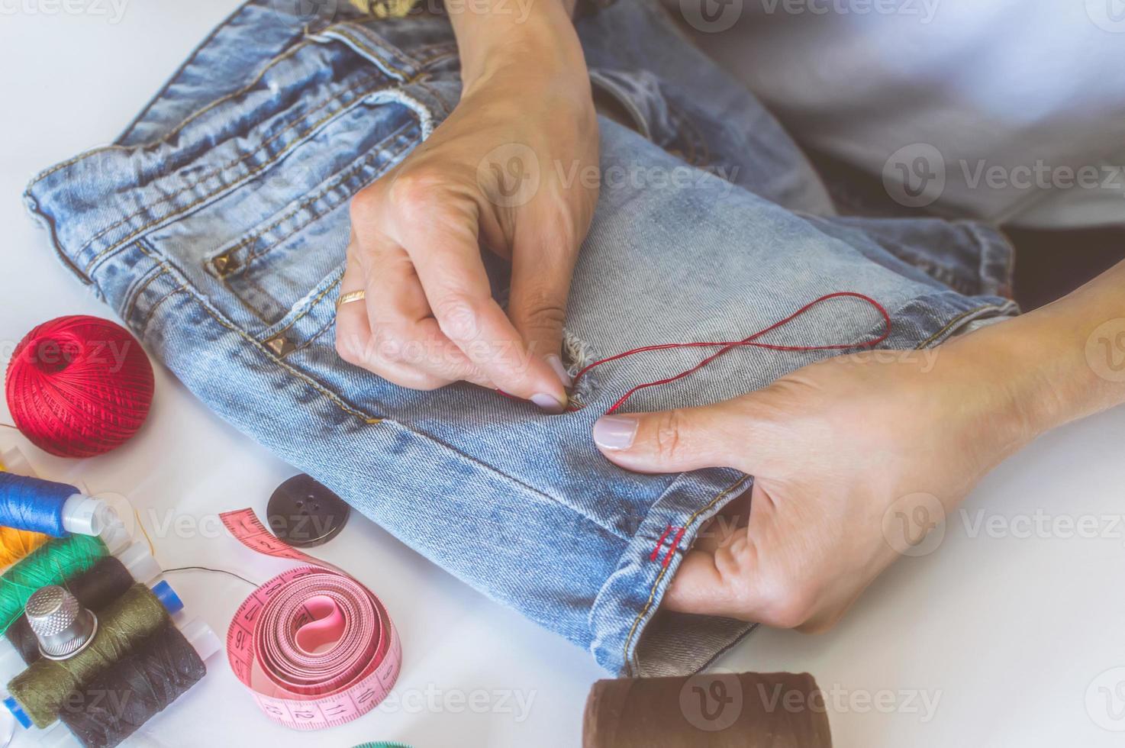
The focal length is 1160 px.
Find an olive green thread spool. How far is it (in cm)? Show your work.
Location: (94, 658)
Edge pixels: (24, 707), (177, 600)
Span in pixels = √((177 - 24)² + (707 - 600)²) = 187 px
Actual span ≈ 6.1 cm
Distance = focal length · actual span / span in pixels = 1160 · 6.1 / 187 = 37.8 cm
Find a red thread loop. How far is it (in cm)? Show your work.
Location: (745, 343)
Edge pixels: (576, 384), (889, 314)
Span in pixels = √((889 - 576)² + (384 - 314)²) = 321 px
Actual span ≈ 11.7 cm
Distance = focal length · actual span / span in pixels = 1160 · 11.7 / 321 = 42.3 cm
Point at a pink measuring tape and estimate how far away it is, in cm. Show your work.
Location: (310, 639)
Edge pixels: (230, 513), (359, 716)
Span in pixels = √((359 - 230)² + (716 - 513)²) = 241 px
Actual span ≈ 8.0 cm
Distance = focal length · actual span / span in pixels = 1160 · 8.0 / 241 = 38.5 cm
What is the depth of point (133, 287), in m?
0.450
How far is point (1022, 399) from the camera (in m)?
0.397
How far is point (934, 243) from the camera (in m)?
0.537
